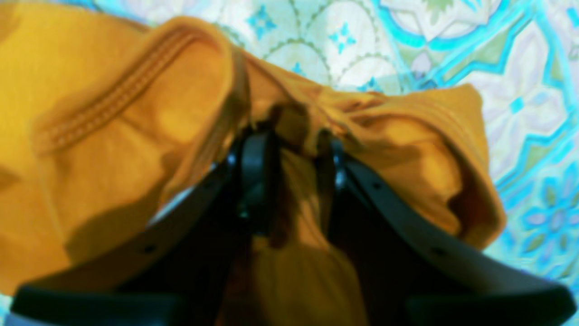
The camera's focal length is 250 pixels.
Of the surface at <192, 224> and the surface at <286, 155>, the one farther from the camera is the surface at <286, 155>.
Of the surface at <347, 233> and the surface at <421, 24>, the one with the larger depth is the surface at <421, 24>.
The surface at <396, 208> sits 0.071 m from the camera.
The distance between the lens and the surface at <261, 21> is 0.118 m.
Looking through the camera, the surface at <253, 121> is about 0.108 m away.
